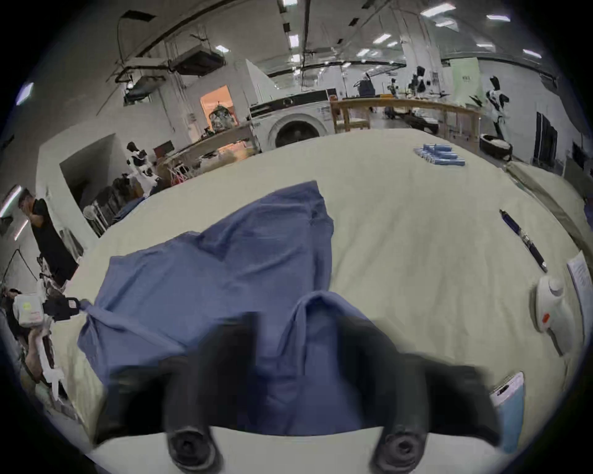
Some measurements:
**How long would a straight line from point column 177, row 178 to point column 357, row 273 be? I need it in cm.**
Between point column 177, row 178 and point column 357, row 273, the distance is 494.1cm.

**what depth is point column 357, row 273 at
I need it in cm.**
From the lens, point column 357, row 273 is about 18.5cm away.

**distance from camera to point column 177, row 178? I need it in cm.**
Point column 177, row 178 appears at a camera distance of 368.6cm.

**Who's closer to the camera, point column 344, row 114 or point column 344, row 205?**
Of point column 344, row 114 and point column 344, row 205, the lower depth value goes to point column 344, row 205.

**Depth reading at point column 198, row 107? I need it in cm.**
The camera is separated from point column 198, row 107 by 439.4cm.

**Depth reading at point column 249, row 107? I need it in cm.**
The z-distance from the camera to point column 249, row 107 is 104.8cm.

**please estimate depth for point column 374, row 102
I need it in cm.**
The depth at point column 374, row 102 is 98.6cm.

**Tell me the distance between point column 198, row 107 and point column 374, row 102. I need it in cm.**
The 3D distance between point column 198, row 107 and point column 374, row 102 comes to 633.0cm.

